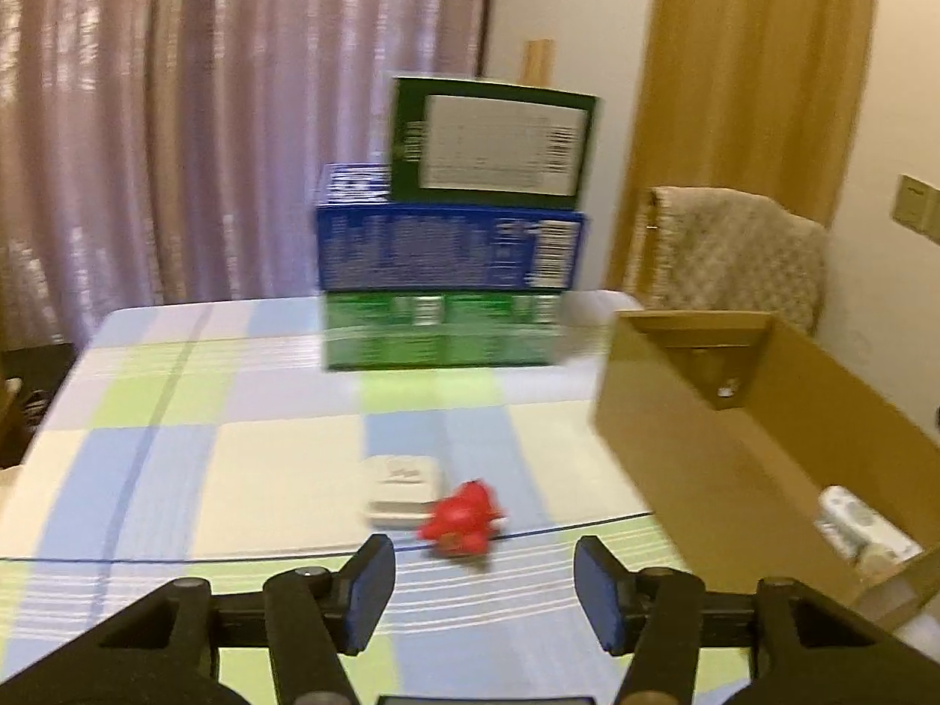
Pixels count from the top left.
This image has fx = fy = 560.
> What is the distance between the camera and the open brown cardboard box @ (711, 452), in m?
0.381
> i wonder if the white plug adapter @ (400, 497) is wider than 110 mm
No.
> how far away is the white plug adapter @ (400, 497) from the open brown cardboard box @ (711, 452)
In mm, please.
235
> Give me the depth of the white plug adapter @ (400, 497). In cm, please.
42.3
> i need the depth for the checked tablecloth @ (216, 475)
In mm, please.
450
